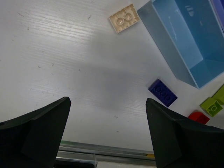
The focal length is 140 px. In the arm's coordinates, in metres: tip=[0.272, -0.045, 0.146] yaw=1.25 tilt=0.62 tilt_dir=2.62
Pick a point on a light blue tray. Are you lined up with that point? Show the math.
Light blue tray: at (164, 45)
Going straight down, the gripper lands at: (100, 75)
Offset right in the image ≈ 0.113 m
Offset up in the image ≈ 0.061 m
Image right, in the arm's axes = (cos(yaw), sin(yaw)) = (cos(1.25), sin(1.25)) = (0.315, 0.949)
Image up, in the arm's axes = (-sin(yaw), cos(yaw)) = (-0.949, 0.315)
Move = offset right × image right + offset up × image up = 0.113 × (0.315, 0.949) + 0.061 × (-0.949, 0.315) = (-0.022, 0.126) m
Target = tip + move = (0.272, -0.045) + (-0.022, 0.126) = (0.250, 0.081) m
Length of the move = √((-0.022)² + 0.126²) = 0.128 m
Lined up (within 0.02 m)? 0.128 ≥ 0.02, so no
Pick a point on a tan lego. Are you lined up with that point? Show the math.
Tan lego: at (124, 18)
Going straight down, the gripper lands at: (100, 75)
Offset right in the image ≈ 0.043 m
Offset up in the image ≈ 0.103 m
Image right, in the arm's axes = (cos(yaw), sin(yaw)) = (cos(1.25), sin(1.25)) = (0.315, 0.949)
Image up, in the arm's axes = (-sin(yaw), cos(yaw)) = (-0.949, 0.315)
Move = offset right × image right + offset up × image up = 0.043 × (0.315, 0.949) + 0.103 × (-0.949, 0.315) = (-0.084, 0.073) m
Target = tip + move = (0.272, -0.045) + (-0.084, 0.073) = (0.188, 0.028) m
Length of the move = √((-0.084)² + 0.073²) = 0.111 m
Lined up (within 0.02 m)? 0.111 ≥ 0.02, so no
